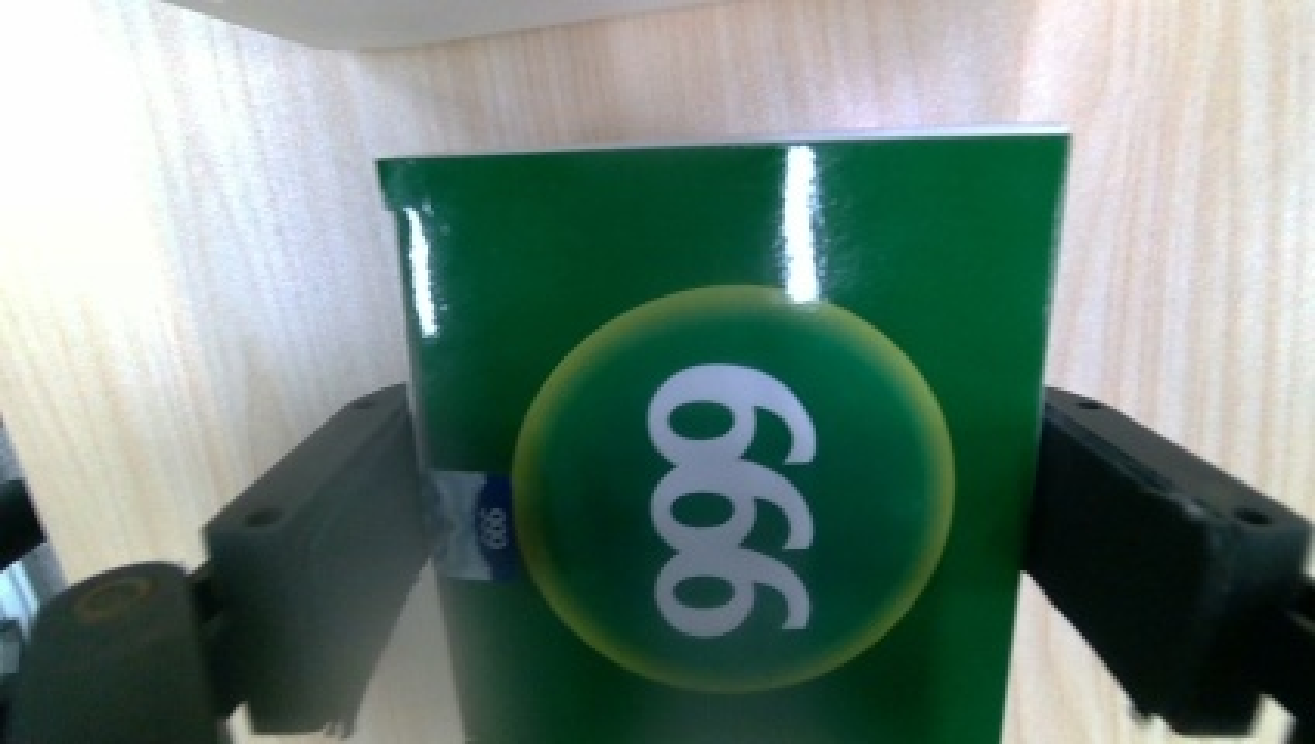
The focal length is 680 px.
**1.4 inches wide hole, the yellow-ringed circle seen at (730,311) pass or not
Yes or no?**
no

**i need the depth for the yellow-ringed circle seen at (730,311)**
2.9 inches from the camera.

